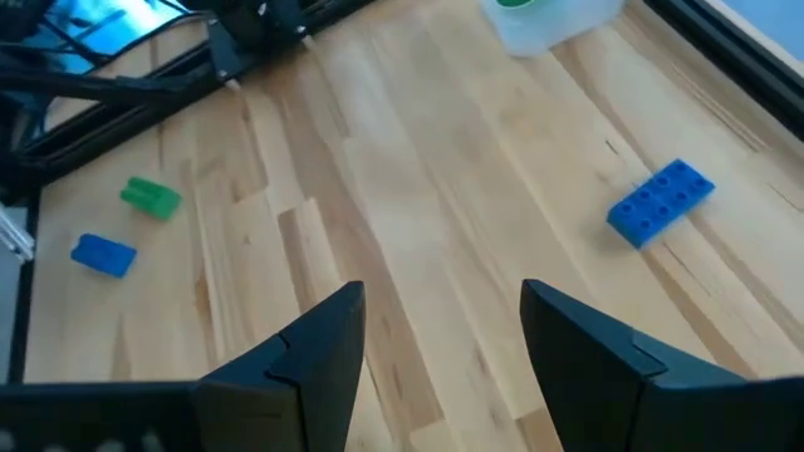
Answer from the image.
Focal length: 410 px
Input: Next: overall length of the blue block seen at <676, 188>. I need it in inches. Tell me briefly.
Output: close to 2.6 in
Input: Distance from camera: which is greater, the blue block seen at <676, 188> or the green block seen at <143, 193>? Tell me briefly.
Output: Looks like the green block.
Input: Can the hand, opened 2 in, get around the blue block seen at <676, 188>?
Output: Yes.
